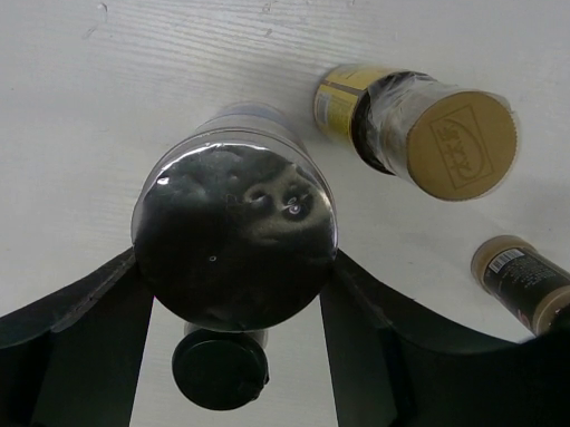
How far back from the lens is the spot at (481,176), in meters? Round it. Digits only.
0.11
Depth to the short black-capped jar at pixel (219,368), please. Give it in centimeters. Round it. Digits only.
18
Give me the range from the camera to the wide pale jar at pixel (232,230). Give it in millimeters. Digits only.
115
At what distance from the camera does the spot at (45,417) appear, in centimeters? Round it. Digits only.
7
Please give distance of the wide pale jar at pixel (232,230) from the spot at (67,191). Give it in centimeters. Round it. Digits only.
19
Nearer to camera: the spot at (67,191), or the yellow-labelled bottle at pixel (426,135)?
yellow-labelled bottle at pixel (426,135)
